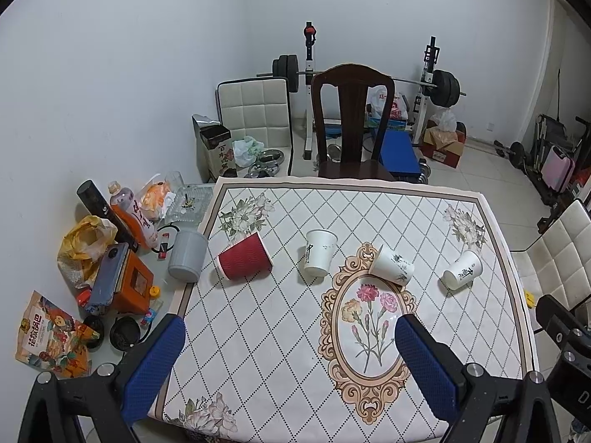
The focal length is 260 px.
For a person standing opposite the camera and facing it, which side of the dark wooden chair near 350,121 is the grey cup near 187,255 on from their point of view, left or right? Answer: right
After the wrist spins the camera half a turn around its viewing axis, where would the dark wooden chair near 350,121 be relative to the grey cup near 187,255: right or left? Answer: left
